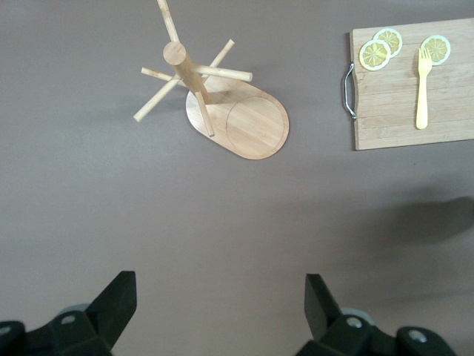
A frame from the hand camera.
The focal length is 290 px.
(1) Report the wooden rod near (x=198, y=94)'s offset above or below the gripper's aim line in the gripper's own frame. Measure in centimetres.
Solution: 17.3 centimetres up.
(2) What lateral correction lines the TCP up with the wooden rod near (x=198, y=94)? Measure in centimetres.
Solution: 5.5 centimetres to the left.
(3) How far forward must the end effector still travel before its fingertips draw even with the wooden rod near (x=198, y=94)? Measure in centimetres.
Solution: 30.5 centimetres.
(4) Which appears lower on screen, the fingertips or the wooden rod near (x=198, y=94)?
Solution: The fingertips.
